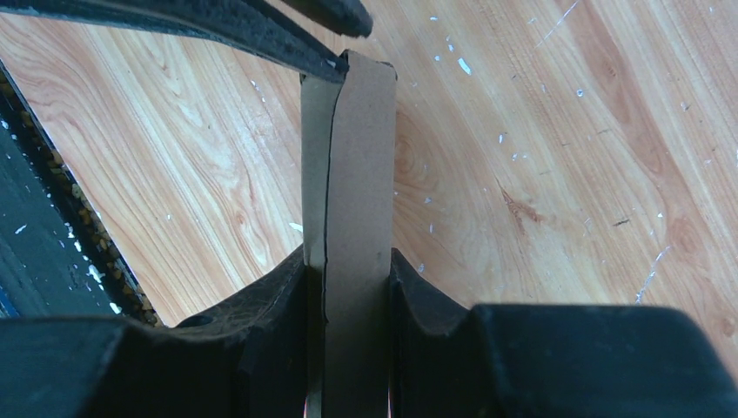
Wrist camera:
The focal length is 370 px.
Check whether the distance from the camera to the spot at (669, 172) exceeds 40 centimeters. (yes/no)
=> no
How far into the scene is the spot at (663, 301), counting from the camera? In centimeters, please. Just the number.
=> 17.9
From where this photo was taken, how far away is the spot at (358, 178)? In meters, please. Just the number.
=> 0.101
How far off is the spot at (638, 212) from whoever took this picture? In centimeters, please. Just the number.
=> 17.5
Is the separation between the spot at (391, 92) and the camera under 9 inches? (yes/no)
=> yes
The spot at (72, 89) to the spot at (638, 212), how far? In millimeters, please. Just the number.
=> 297
